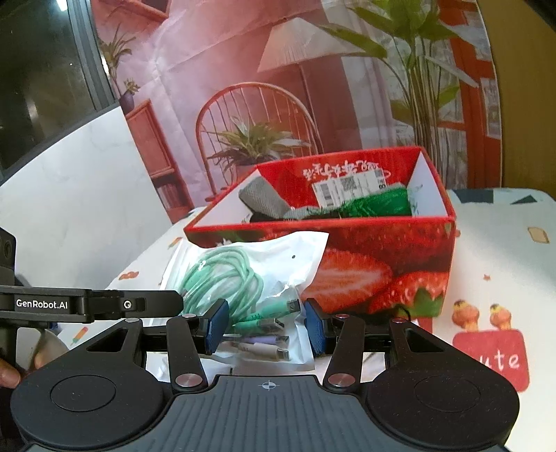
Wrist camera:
distance from the spot at pixel (137, 425) to the red strawberry box at (382, 250)? Tell me briefly.
Straight line: 9.6 inches.

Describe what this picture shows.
A black gripper holds a clear plastic bag with something pale green inside, in front of an open red and white box on a white fruit-patterned surface, with a black game controller in the foreground and a pink backdrop showing plants and a chair behind.

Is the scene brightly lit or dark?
The scene is brightly lit, with a clear view of the white table surface.

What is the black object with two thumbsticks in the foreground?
It is a game controller.

How far away from the viewer does the red strawberry box at (382, 250) sit? Answer in a sentence.
It's 9.3 inches away.

